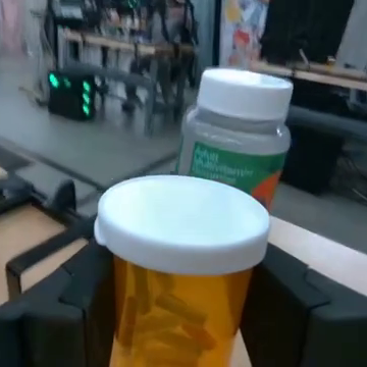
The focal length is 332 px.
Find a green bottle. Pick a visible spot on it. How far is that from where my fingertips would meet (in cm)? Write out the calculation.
Where the fingertips would meet: at (176, 240), depth ≈ 10.9 cm
Green bottle: at (238, 138), depth ≈ 17.7 cm
Forward = object depth - fingertip depth = 17.7 - 10.9 = 6.8 cm
Right of the fingertips ≈ 3.9 cm
Down from the fingertips ≈ -4.3 cm
Distance = √(forward² + right² + down²) = √(6.8² + 3.9² + (-4.3)²) = 8.9 cm
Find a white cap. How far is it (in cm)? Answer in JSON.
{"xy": [181, 224], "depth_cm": 7.6}
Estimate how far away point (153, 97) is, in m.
2.85
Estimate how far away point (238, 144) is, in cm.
17.7
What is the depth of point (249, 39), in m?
2.62
